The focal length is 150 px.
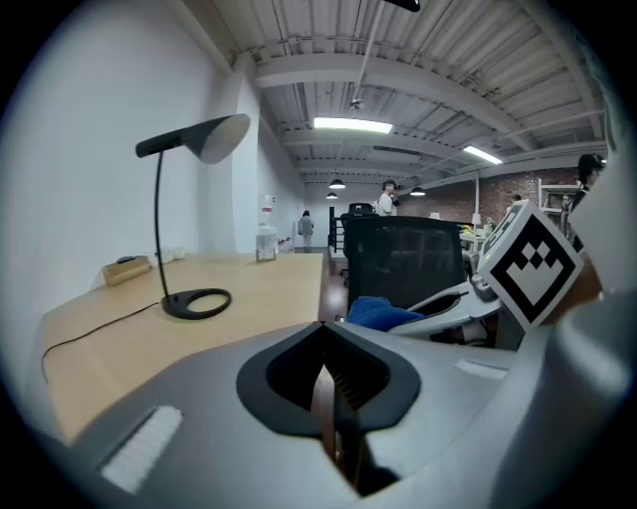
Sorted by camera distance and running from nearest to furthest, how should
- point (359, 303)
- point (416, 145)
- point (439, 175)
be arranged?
point (359, 303) < point (416, 145) < point (439, 175)

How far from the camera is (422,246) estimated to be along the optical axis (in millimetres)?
502

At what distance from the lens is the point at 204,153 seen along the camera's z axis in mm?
252

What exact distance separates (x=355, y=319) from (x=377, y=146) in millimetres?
4335

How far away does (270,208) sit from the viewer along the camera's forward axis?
2060 mm

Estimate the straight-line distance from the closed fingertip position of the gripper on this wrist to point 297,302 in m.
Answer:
0.291

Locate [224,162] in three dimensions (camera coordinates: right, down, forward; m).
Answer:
(-0.817, -0.761, 1.061)

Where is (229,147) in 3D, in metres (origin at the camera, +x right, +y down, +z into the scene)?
(-0.235, -0.270, 0.313)

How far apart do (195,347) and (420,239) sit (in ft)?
2.362

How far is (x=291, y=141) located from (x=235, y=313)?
3610mm

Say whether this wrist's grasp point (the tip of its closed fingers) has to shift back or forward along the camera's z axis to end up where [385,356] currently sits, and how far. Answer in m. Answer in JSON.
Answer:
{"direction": "back", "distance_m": 0.049}

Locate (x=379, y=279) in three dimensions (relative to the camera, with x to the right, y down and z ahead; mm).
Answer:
(208, 102, 491)

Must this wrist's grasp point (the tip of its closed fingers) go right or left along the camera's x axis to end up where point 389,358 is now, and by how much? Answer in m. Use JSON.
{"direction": "right", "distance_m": 0.026}

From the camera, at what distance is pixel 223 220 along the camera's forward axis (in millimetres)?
1160

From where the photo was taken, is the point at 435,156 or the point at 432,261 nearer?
the point at 432,261

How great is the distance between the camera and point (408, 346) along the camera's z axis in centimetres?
6.6

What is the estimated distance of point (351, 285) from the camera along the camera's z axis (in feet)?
1.578

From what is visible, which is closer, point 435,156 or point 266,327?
point 266,327

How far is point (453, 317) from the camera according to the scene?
0.100 m

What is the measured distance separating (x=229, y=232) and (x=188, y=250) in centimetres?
36.8

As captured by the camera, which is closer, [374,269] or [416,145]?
[374,269]

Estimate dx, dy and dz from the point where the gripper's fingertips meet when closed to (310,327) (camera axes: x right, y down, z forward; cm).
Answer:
(-1.4, 0.1, -1.2)

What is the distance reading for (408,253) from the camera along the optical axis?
50.3 centimetres

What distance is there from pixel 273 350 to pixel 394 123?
3.900 meters

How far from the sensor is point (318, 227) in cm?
489.7

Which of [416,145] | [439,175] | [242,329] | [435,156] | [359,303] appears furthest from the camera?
[439,175]

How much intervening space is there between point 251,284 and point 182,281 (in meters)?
0.304
